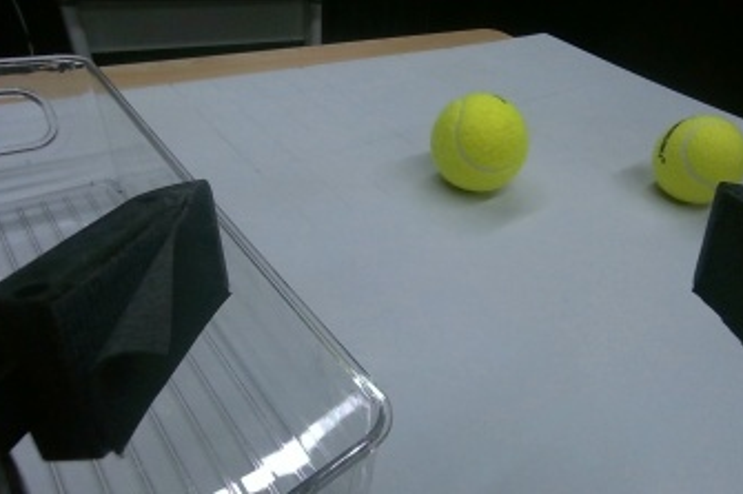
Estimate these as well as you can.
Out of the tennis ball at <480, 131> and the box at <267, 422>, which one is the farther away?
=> I think the tennis ball.
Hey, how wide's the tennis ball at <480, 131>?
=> I'd put it at 6.2cm.
